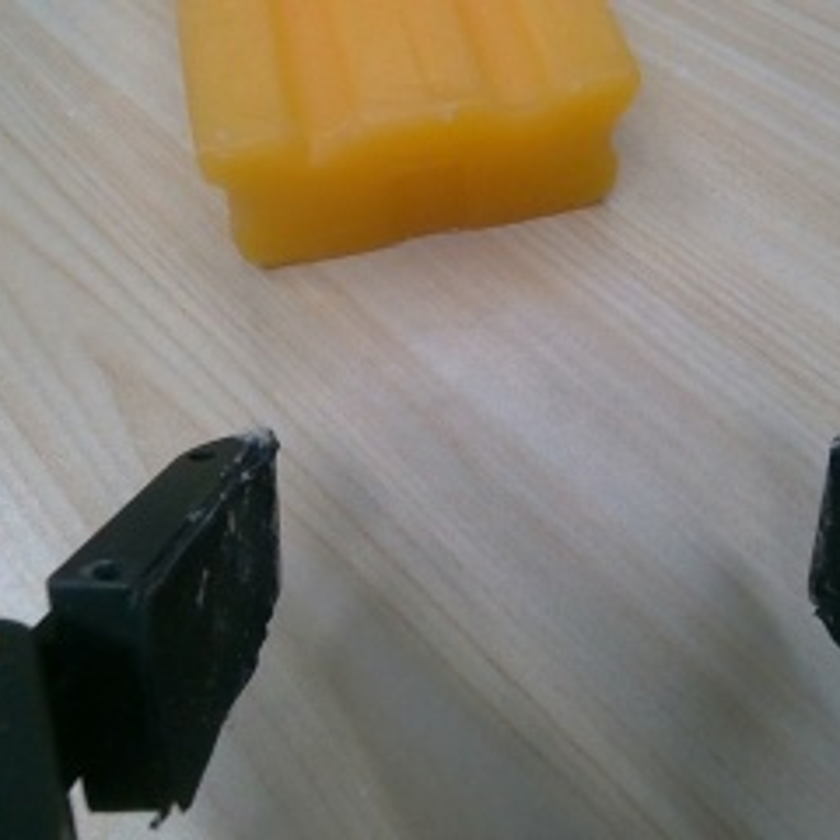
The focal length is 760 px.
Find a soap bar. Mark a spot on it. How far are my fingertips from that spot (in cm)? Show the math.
Where the fingertips would meet: at (531, 463), depth: about 11.2 cm
Soap bar: at (404, 117), depth: about 12.0 cm
Ahead = object depth - fingertip depth = 12.0 - 11.2 = 0.8 cm
Right of the fingertips: about -1.9 cm
Down from the fingertips: about -5.4 cm
Straight-line distance = sqrt(ahead^2 + right^2 + down^2) = sqrt(0.8^2 + (-1.9)^2 + (-5.4)^2) = 5.8 cm
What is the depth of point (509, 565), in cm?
11.9
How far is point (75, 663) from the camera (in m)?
0.063
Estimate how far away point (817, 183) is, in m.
0.151
